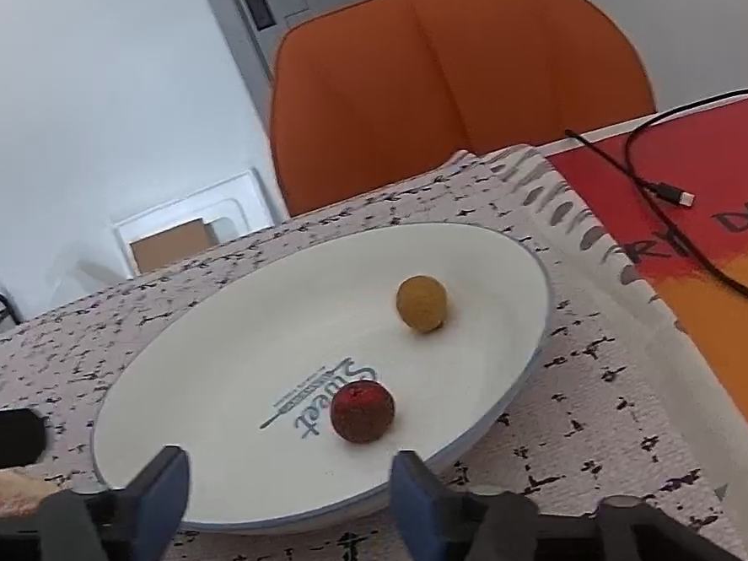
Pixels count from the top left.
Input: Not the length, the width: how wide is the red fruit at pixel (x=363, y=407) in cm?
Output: Roughly 2.5 centimetres.
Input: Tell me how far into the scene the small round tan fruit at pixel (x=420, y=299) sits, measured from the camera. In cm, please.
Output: Roughly 28.6 centimetres.
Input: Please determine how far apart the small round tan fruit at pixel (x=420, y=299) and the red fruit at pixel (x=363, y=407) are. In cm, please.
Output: Roughly 7.0 centimetres.
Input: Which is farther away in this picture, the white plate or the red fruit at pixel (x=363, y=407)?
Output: The white plate.
